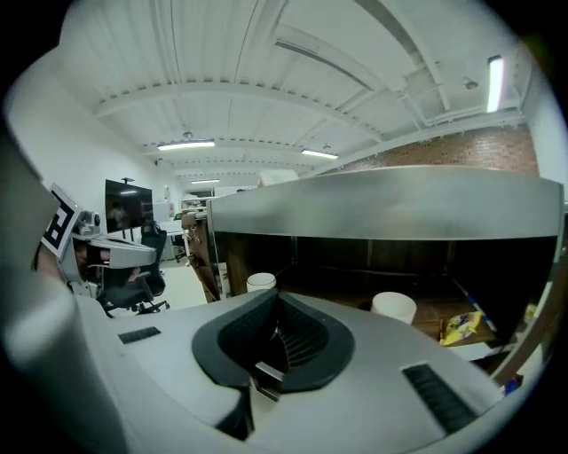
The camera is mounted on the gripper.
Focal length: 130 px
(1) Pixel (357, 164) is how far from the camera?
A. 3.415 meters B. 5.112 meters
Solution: A. 3.415 meters
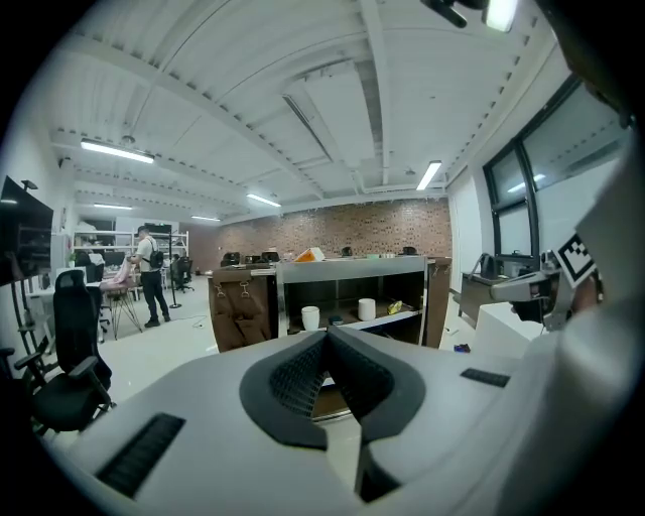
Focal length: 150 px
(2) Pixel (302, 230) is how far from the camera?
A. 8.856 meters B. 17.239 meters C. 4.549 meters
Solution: C. 4.549 meters
